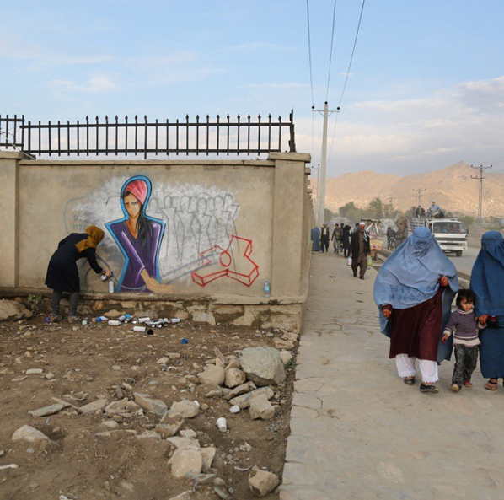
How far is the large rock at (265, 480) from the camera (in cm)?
268.9
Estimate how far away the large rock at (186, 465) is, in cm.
280.7
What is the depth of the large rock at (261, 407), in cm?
383.4
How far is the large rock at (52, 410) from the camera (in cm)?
346.1
